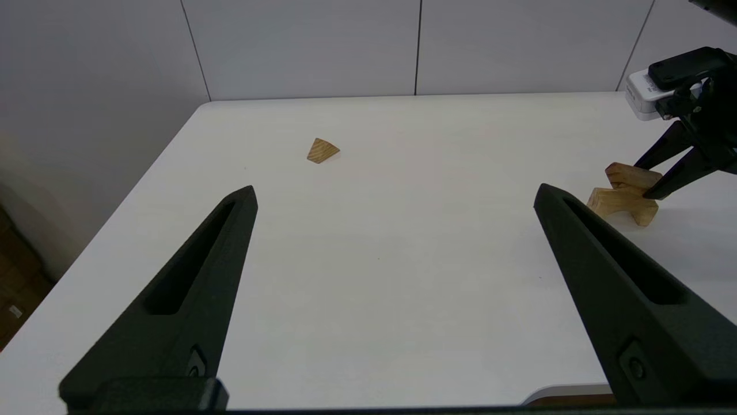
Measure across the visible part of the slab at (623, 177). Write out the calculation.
Real size ≈ 5.0 cm
Endpoints: (605, 172), (654, 185)
Size in pixels = √((654 − 605)² + (185 − 172)²) = 51 px
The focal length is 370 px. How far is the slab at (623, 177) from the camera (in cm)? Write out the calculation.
Depth = focal length × real size ÷ size in pixels = 370 × 5.0 ÷ 51 = 36.3 cm
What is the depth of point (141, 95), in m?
0.71
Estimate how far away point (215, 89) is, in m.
0.70
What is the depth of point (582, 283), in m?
0.10
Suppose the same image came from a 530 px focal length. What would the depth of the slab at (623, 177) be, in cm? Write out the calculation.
Depth = focal length × real size ÷ size in pixels = 530 × 5.0 ÷ 51 = 52.0 cm
